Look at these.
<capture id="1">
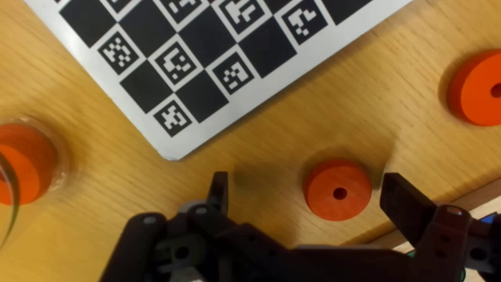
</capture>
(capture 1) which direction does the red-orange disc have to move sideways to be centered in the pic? left
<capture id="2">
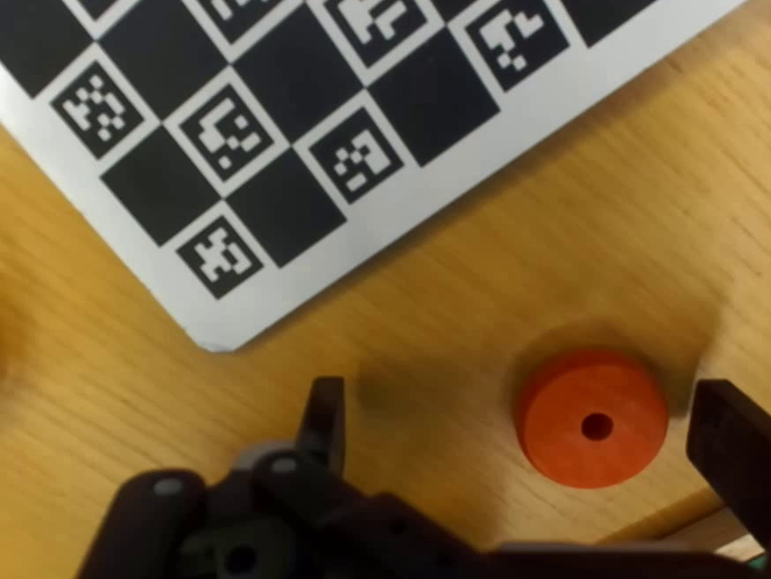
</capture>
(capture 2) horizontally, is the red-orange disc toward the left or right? right
